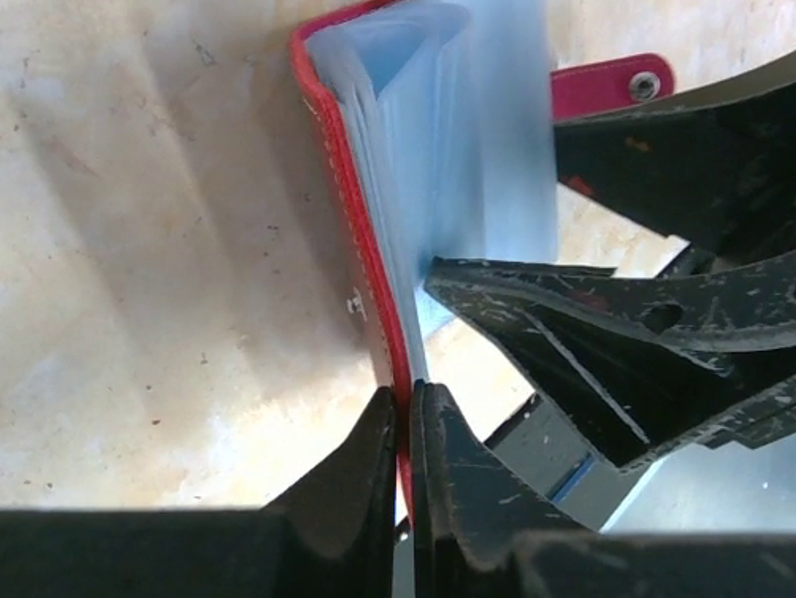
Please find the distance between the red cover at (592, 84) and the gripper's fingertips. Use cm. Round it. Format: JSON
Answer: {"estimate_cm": 13}
